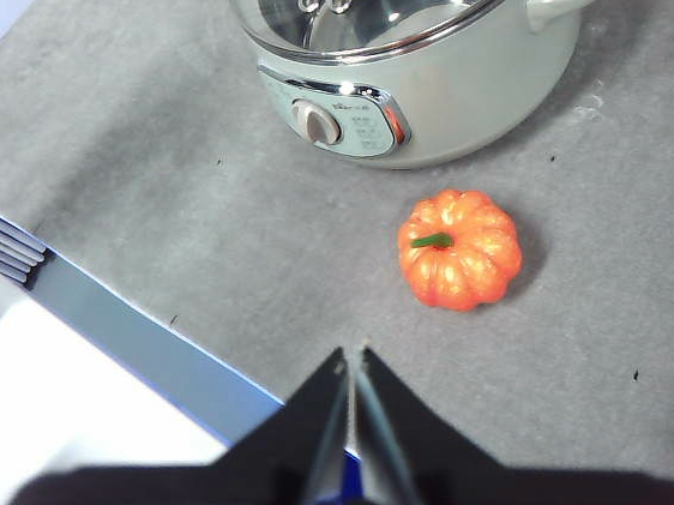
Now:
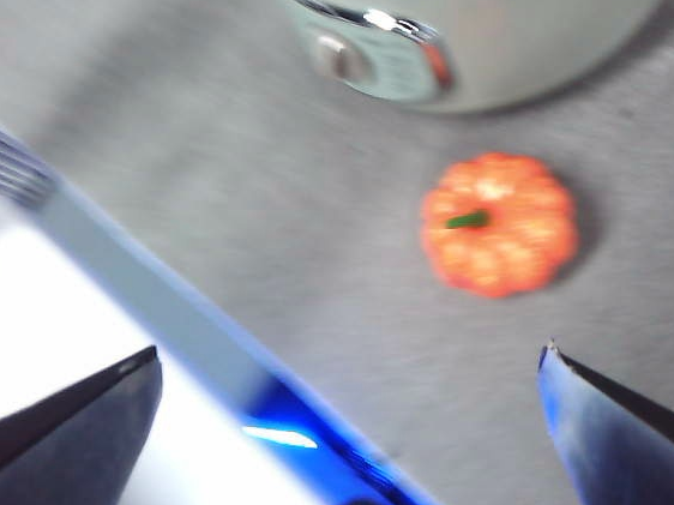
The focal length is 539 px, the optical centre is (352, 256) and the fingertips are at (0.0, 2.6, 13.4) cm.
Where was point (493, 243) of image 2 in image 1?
[455, 259]
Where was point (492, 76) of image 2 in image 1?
[439, 131]
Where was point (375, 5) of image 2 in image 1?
[340, 76]
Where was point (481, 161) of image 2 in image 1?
[438, 197]
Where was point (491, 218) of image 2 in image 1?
[451, 239]
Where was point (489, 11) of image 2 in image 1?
[431, 76]
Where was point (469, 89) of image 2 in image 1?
[422, 142]
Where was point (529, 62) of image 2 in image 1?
[467, 118]
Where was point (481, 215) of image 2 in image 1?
[442, 235]
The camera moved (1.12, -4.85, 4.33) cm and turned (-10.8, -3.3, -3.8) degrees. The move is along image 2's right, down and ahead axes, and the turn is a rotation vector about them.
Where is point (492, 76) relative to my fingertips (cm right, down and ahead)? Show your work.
Same point in image 1: (439, 131)
Lens distortion: small
Corrected for the turn = (439, 131) rotated by (10.8, 3.3, 3.8) degrees = (490, 23)
Parallax in y = 23 - 76 = -53 px
Pixels from centre = 23 - 256 = -233 px
Depth = (focal length × move down - pixels from centre × move ahead) / parallax = (539 × (-4.85) - (-233) × 4.33) / (-53) = (-2614.15 - (-1008.89)) / (-53) = -1605.26 / (-53) = 30.3 cm
Right of the camera = (x - centre x) × depth / focal length = (492 - 352) × 30.3 / 539 = 7.9 cm
Down from the camera = (y - centre y) × depth / focal length = (76 - 256) × 30.3 / 539 = -10.1 cm
Offset = (right, down, depth) - fingertips = (7.9, -10.1, 30.3) - (0.0, 2.6, 13.4) = (7.9, -12.7, 16.9) cm
Between the fingers? no
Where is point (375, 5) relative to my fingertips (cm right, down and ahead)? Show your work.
Same point in image 1: (340, 76)
Lens distortion: small
Corrected for the turn = (340, 76) rotated by (10.8, 3.3, 3.8) degrees = (388, -46)
Parallax in y = -46 - 5 = -51 px
Pixels from centre = -46 - 256 = -302 px
Depth = (focal length × move down - pixels from centre × move ahead) / parallax = (539 × (-4.85) - (-302) × 4.33) / (-51) = (-2614.15 - (-1307.66)) / (-51) = -1306.49 / (-51) = 25.6 cm
Right of the camera = (x - centre x) × depth / focal length = (375 - 352) × 25.6 / 539 = 1.1 cm
Down from the camera = (y - centre y) × depth / focal length = (5 - 256) × 25.6 / 539 = -11.9 cm
Offset = (right, down, depth) - fingertips = (1.1, -11.9, 25.6) - (0.0, 2.6, 13.4) = (1.1, -14.5, 12.2) cm
Between the fingers? no
